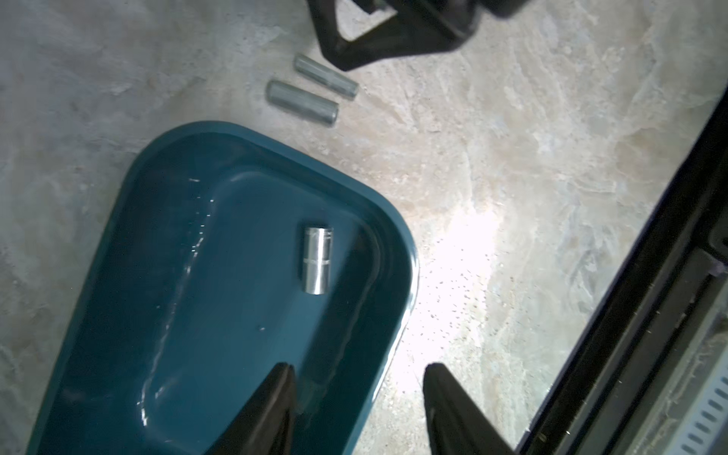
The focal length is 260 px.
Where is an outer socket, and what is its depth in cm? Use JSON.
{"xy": [314, 108], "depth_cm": 19.0}
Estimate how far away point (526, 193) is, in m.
0.210
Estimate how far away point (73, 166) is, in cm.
19.2
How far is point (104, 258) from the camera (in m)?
0.124
